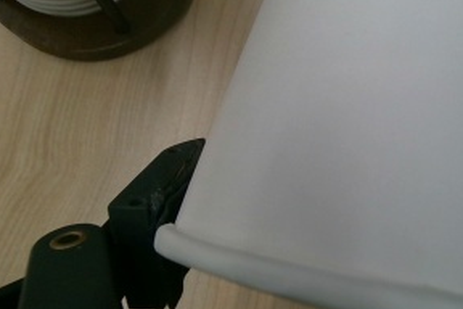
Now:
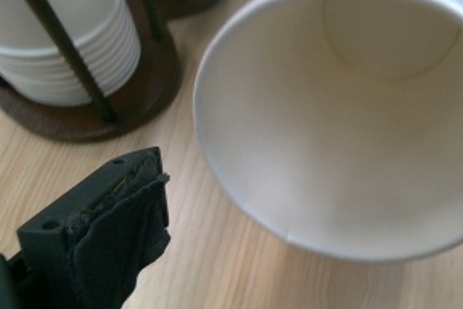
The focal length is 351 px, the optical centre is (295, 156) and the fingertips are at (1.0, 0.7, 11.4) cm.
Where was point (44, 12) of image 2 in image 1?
out of view
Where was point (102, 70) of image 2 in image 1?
out of view
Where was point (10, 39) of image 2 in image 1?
out of view
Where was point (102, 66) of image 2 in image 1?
out of view
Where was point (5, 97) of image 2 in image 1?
[3, 9]
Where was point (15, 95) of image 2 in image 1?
[14, 7]
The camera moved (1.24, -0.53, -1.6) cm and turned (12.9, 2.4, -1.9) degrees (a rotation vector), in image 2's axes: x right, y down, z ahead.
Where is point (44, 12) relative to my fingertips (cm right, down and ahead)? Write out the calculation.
Match in image 1: out of view, so can't triangulate
Depth by eye ≈ 12.4 cm
Right of the camera ≈ -9.0 cm
Down from the camera ≈ -5.2 cm
Offset = (right, down, depth) - fingertips = (-9.0, -5.2, 12.4) - (1.0, 0.7, 11.4) = (-10.0, -5.9, 1.0) cm
Between the fingers? no
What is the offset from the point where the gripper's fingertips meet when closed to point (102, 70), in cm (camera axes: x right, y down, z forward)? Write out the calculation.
Match in image 1: out of view, so can't triangulate
Depth by eye ≈ 18.7 cm
Right of the camera = (x - centre x) × depth / focal length = (102 - 295) × 18.7 / 351 = -10.3 cm
Down from the camera = (y - centre y) × depth / focal length = (70 - 156) × 18.7 / 351 = -4.6 cm
Offset = (right, down, depth) - fingertips = (-10.3, -4.6, 18.7) - (1.0, 0.7, 11.4) = (-11.3, -5.3, 7.3) cm
Between the fingers? no
